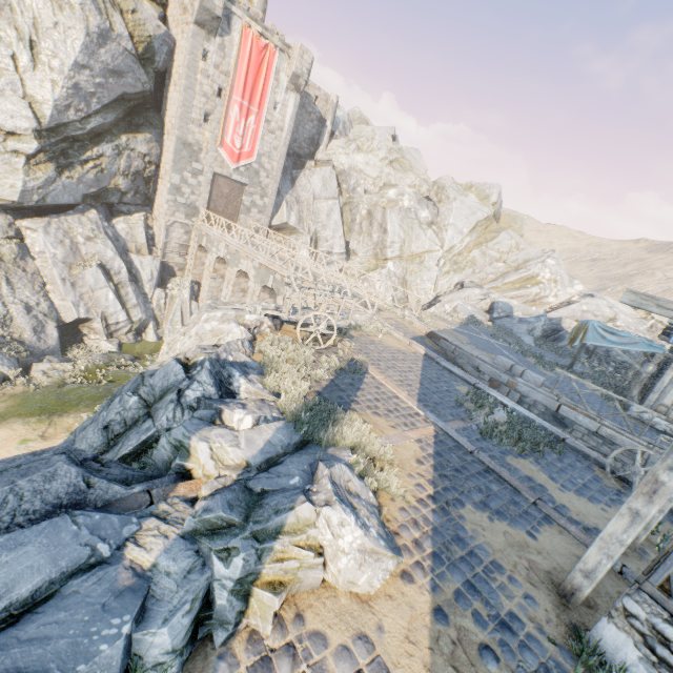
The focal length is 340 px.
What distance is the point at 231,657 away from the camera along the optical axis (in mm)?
2969

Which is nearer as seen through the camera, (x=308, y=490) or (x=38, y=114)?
(x=308, y=490)

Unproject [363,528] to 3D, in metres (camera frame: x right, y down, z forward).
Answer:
(0.32, 2.28, 3.99)

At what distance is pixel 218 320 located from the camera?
8.72 meters

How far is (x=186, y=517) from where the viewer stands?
377cm

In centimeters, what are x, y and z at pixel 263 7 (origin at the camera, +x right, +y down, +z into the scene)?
(-590, -2652, 2716)

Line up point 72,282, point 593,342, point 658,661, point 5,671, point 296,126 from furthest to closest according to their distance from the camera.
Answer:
point 296,126
point 72,282
point 593,342
point 658,661
point 5,671

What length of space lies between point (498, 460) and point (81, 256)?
2504 cm

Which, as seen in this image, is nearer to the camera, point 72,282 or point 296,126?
point 72,282

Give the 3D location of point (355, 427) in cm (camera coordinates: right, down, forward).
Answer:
(38, 176, 653)

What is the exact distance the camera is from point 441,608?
13.1 ft

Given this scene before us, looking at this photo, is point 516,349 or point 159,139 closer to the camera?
point 516,349

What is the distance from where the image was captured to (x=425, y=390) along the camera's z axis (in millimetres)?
10000

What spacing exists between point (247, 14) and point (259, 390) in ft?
92.2

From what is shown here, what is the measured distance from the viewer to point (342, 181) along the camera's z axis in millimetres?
35188

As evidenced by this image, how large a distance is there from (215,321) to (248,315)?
3.35 ft

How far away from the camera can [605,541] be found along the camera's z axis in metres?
4.34

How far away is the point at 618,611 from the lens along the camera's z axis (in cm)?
392

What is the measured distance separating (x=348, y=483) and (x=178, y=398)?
11.5 ft

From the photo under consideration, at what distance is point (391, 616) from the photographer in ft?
12.2

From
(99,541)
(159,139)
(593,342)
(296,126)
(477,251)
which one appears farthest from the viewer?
(477,251)

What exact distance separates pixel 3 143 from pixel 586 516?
2791 centimetres

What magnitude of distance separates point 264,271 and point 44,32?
16.0 meters
